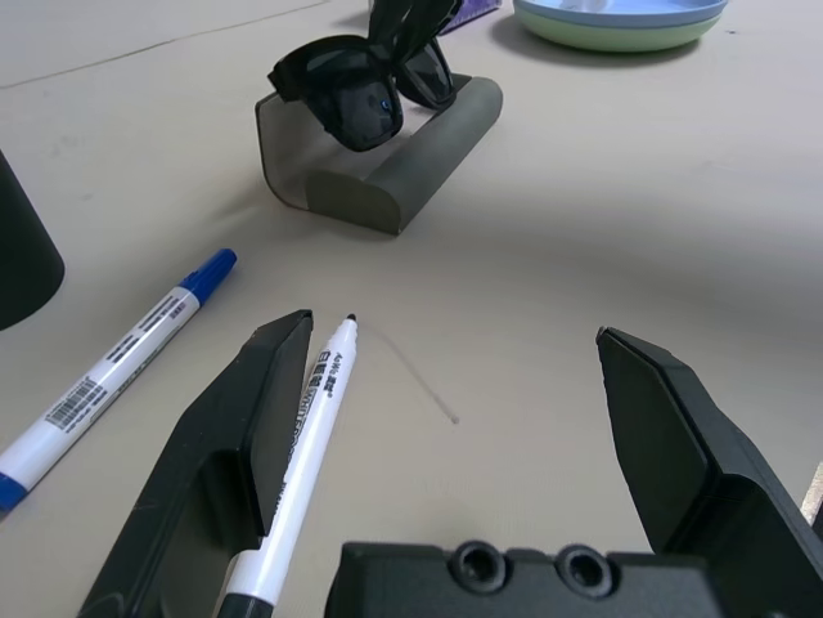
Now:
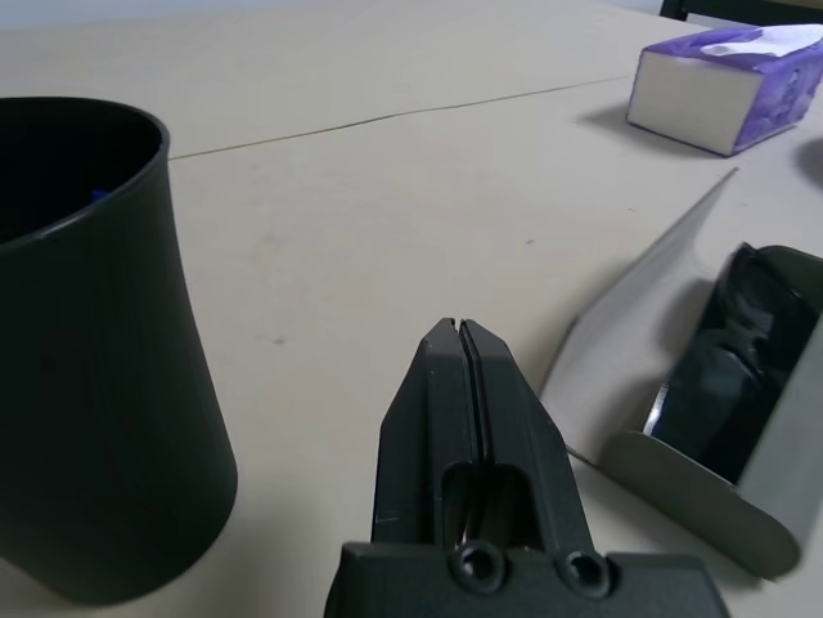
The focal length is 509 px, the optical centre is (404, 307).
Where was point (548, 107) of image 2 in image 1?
[311, 18]
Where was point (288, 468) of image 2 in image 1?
[102, 254]
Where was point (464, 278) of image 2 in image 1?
[232, 138]
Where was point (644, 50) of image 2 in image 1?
out of view
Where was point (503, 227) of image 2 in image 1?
hidden
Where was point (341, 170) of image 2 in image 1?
[127, 87]
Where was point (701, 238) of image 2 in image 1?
hidden
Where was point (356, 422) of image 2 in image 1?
[151, 224]
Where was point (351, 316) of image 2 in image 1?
[143, 173]
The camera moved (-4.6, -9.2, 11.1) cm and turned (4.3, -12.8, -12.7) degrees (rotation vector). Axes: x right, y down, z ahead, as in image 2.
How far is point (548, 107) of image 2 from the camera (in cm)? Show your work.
In image 1: (311, 18)
Lens distortion: small
Corrected for the turn = (311, 18) rotated by (-4.3, 12.8, 12.7) degrees = (485, 66)
Shift in x = 485 - 548 = -63 px
Pixels from centre = 485 - 404 = 81 px
Depth = (focal length × move right - pixels from centre × move ahead) / shift = (509 × (-4.6) - 81 × 11.1) / (-63) = (-2341.4 - 899.1) / (-63) = -3240.5 / (-63) = 51.4 cm
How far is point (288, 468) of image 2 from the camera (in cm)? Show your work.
In image 1: (102, 254)
Lens distortion: small
Corrected for the turn = (102, 254) rotated by (-4.3, 12.8, 12.7) degrees = (253, 249)
Shift in y = 249 - 468 = -219 px
Pixels from centre = 249 - 307 = -58 px
Depth = (focal length × move down - pixels from centre × move ahead) / shift = (509 × (-9.2) - (-58) × 11.1) / (-219) = (-4682.8 - (-643.8)) / (-219) = -4039 / (-219) = 18.4 cm
